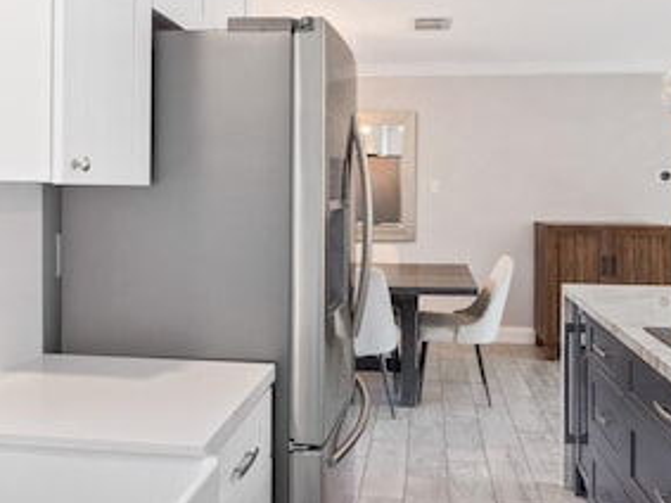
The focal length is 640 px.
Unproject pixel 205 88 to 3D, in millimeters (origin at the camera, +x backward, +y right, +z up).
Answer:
(-1594, -329, 418)

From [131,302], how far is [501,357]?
3.98 m

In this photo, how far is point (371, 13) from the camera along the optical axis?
151 inches

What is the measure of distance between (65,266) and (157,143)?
1.33ft

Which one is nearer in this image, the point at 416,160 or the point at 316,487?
the point at 316,487

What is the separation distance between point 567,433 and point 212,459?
2.19 m

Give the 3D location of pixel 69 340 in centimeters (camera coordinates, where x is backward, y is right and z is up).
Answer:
(-172, -69, -22)

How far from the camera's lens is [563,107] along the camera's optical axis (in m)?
5.43

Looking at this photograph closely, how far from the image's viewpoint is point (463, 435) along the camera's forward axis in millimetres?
3506

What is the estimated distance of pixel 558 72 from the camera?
5.40 meters

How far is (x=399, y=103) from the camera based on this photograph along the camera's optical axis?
554 centimetres

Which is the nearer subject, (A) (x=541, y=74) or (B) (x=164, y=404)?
(B) (x=164, y=404)

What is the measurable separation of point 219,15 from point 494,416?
2.77 metres

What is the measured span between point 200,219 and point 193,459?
68 cm

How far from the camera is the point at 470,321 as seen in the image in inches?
156

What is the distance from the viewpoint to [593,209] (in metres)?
5.47

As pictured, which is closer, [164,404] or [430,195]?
[164,404]

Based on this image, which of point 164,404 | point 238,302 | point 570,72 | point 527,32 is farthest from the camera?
point 570,72

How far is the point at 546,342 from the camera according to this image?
5.18 metres

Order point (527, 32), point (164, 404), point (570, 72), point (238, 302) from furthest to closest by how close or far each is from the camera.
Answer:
point (570, 72) > point (527, 32) > point (238, 302) > point (164, 404)

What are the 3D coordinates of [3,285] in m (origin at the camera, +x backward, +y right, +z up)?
(-1.52, -0.77, -0.07)

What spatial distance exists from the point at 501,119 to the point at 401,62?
40.1 inches

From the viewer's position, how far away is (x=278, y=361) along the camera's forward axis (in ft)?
5.35
